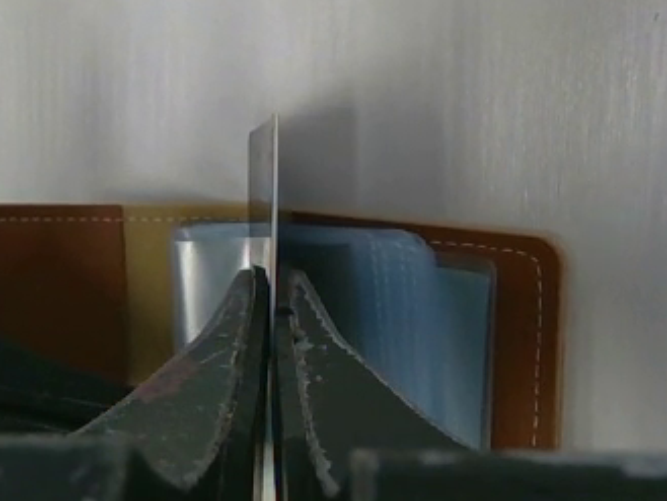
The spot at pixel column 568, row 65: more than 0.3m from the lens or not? no
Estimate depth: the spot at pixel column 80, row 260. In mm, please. 187mm
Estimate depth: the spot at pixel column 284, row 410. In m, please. 0.086m
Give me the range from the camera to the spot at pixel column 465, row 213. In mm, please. 146mm
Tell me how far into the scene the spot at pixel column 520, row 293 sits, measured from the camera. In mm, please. 143mm
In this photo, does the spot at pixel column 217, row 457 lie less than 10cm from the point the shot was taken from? yes
